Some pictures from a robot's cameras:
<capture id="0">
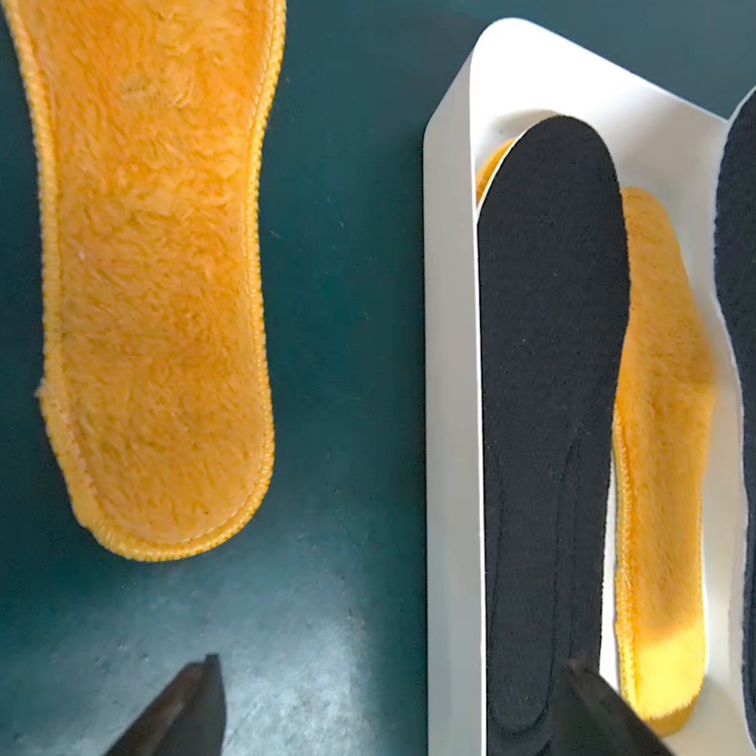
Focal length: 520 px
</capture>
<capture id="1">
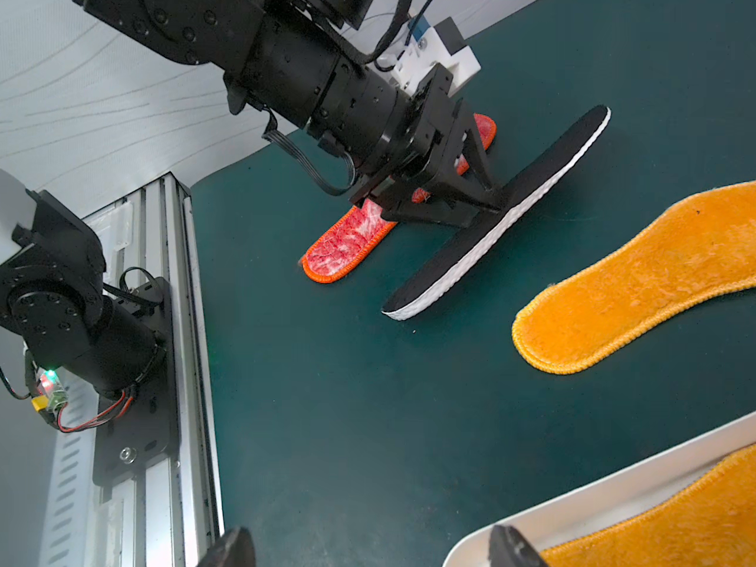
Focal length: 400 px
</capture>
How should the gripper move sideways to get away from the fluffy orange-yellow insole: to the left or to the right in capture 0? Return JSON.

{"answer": "right"}

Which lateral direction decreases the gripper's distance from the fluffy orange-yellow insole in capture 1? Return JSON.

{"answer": "right"}

